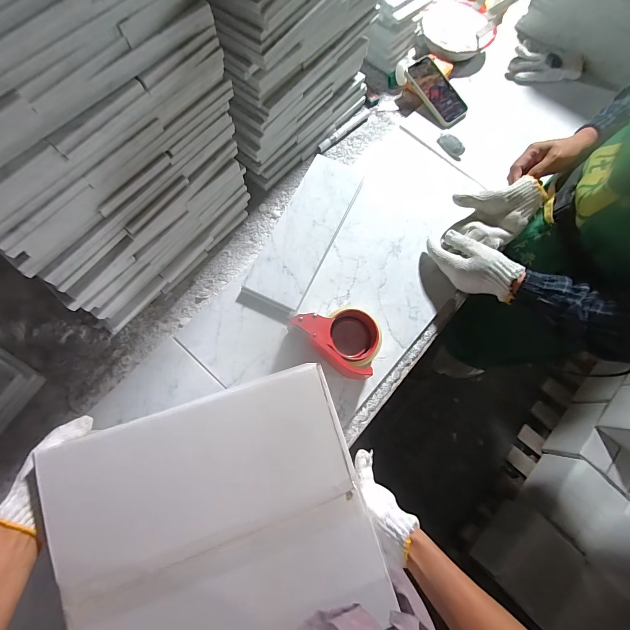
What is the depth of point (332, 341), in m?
0.484
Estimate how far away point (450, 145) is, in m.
0.644
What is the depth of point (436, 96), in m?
0.678
